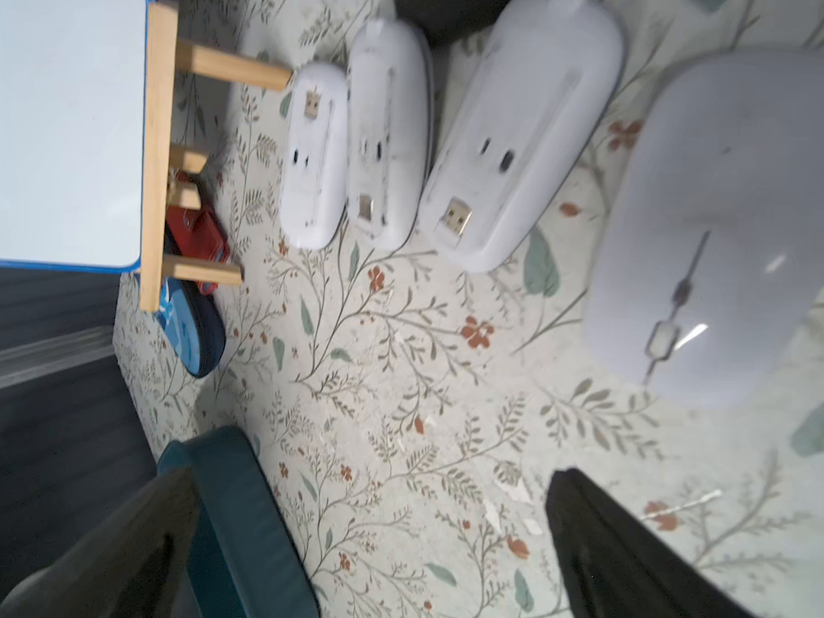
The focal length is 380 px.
move needed by the fingertips to reach the white mouse located at (764, 137), gripper frame Answer: right 11.4 cm, up 7.0 cm, forward 5.6 cm
